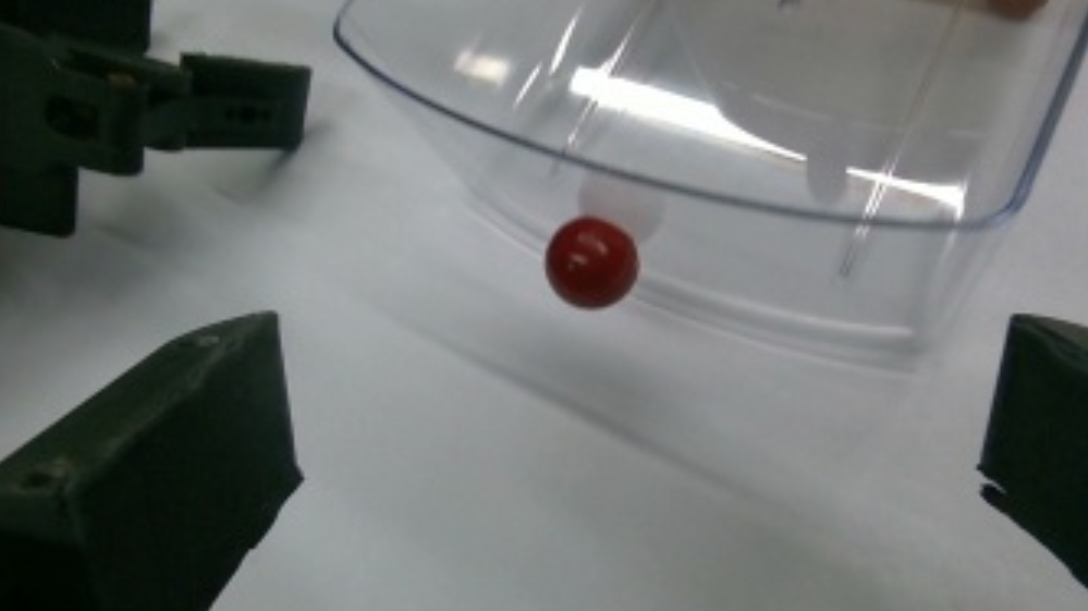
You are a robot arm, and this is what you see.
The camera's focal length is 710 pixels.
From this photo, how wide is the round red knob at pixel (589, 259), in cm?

1.7

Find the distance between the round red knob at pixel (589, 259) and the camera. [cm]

12.8

